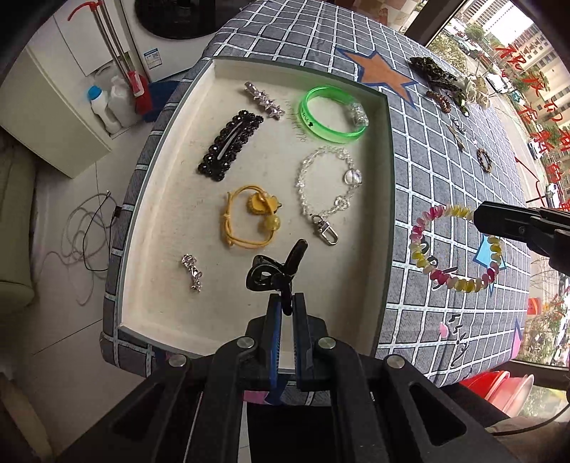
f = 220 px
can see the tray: Yes.
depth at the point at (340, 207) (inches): 7.8
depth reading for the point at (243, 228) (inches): 7.3
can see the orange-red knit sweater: No.
